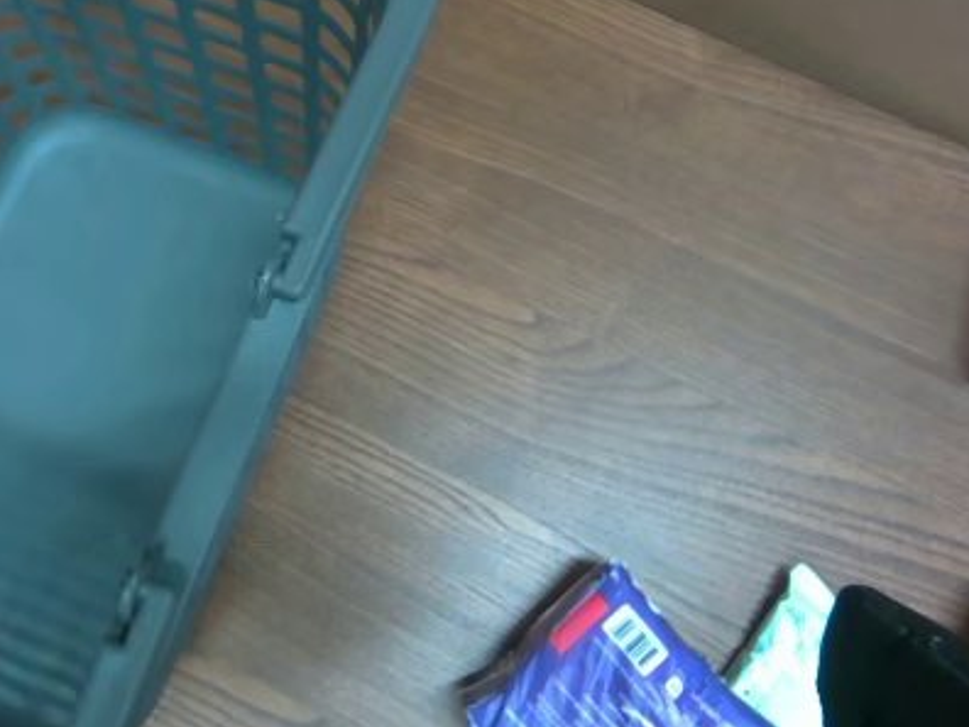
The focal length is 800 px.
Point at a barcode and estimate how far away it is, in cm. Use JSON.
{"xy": [625, 627], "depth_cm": 42.4}
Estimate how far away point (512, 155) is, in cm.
55.8
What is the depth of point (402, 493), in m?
0.503
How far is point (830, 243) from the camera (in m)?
0.544
